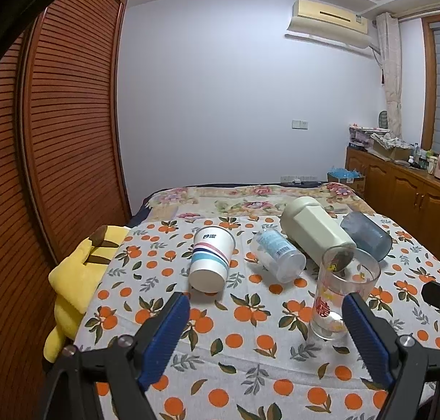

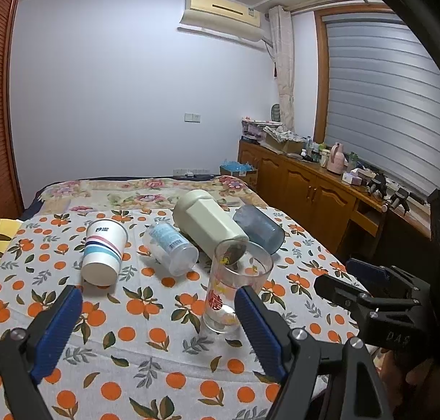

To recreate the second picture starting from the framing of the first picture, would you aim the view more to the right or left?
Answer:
Right
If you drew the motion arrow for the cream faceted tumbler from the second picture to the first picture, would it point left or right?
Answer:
Right
